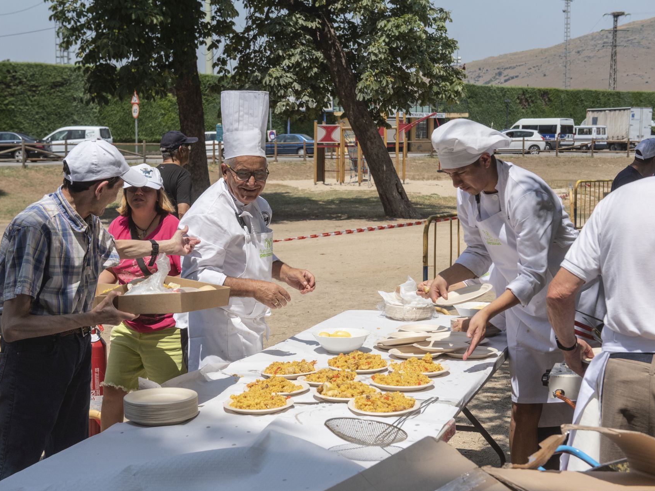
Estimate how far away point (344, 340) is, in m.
3.514
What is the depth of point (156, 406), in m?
2.521
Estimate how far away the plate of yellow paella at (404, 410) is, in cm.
264.8
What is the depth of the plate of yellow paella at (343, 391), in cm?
283.8
